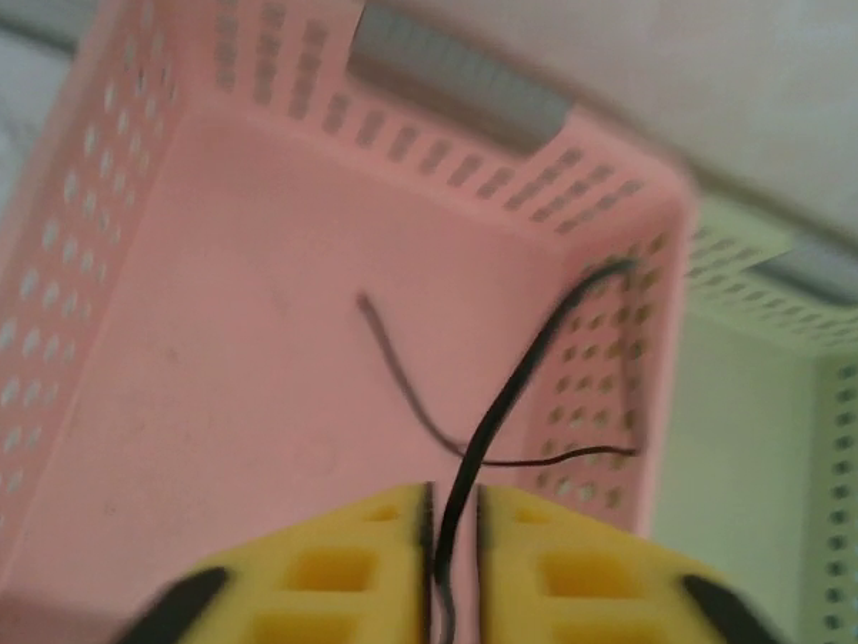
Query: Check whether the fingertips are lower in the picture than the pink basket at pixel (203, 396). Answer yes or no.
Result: yes
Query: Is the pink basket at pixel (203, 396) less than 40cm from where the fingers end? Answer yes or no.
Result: yes
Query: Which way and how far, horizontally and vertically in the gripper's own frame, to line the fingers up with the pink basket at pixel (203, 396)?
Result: 10.2cm left and 5.4cm down
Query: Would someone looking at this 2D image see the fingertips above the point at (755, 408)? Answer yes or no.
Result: no
